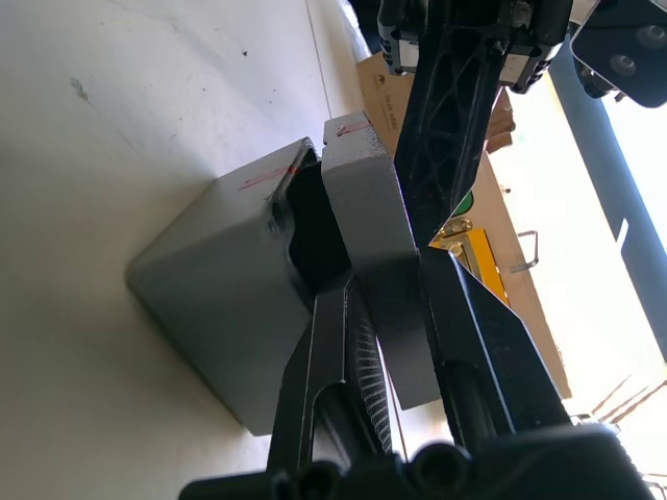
In this picture, how far from the camera is the point at 29,276? 8.5 cm
I want to know how far the point at 216,186 is from the camera. 14.5 cm
Which lies at a shorter distance from the camera: the point at 331,343 or the point at 260,251? the point at 331,343
Kindly provide the distance between the point at 260,251 and the point at 216,186. 6.0 cm
How far off is the point at 176,456 from whoever took this picture? 10.2 cm
Which is farther out, the point at 203,432 or the point at 33,281? the point at 203,432
